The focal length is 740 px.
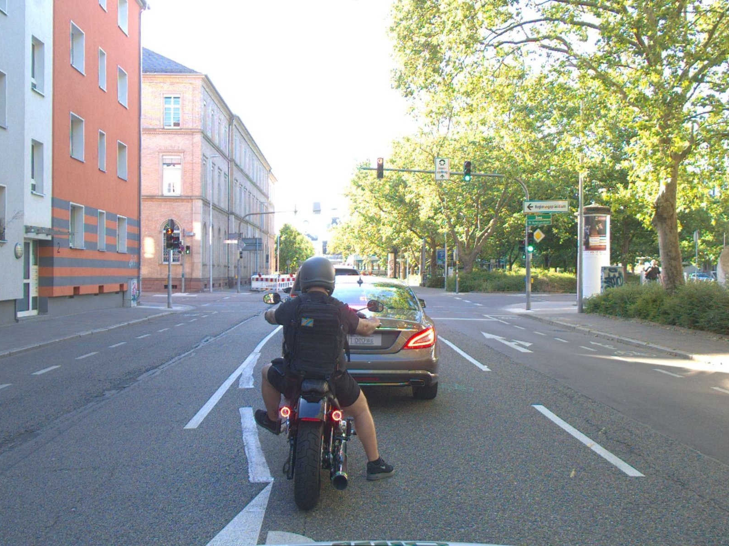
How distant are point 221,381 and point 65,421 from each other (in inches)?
113

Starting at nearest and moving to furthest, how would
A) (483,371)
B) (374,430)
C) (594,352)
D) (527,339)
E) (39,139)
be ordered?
(374,430)
(483,371)
(594,352)
(527,339)
(39,139)

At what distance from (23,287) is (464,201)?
37.0 meters

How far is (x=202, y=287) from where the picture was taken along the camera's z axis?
157 feet

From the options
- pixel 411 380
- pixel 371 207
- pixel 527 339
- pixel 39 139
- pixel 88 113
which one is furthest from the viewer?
pixel 371 207

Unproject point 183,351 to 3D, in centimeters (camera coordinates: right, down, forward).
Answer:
(-355, 146, 1440)

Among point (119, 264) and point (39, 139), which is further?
point (119, 264)

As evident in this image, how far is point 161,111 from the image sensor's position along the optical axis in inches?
1884

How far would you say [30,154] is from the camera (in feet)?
65.9

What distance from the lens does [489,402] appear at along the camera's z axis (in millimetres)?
8720

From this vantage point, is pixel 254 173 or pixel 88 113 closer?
pixel 88 113

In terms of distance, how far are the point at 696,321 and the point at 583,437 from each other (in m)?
13.2

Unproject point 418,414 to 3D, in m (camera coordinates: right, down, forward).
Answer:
(0.58, 1.45, 7.90)

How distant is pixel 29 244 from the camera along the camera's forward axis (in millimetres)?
21039

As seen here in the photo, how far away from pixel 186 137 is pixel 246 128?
17.6 meters

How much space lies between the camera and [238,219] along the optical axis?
6335 cm

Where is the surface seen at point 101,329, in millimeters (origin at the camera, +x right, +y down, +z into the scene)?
(-6971, 1418, 19401)

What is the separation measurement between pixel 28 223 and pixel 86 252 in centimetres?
455

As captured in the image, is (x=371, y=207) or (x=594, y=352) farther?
(x=371, y=207)

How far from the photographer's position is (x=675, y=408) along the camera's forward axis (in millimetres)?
8650

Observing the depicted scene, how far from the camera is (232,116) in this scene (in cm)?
5939

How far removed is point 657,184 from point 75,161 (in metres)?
18.1

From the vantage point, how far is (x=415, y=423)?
7.58 meters
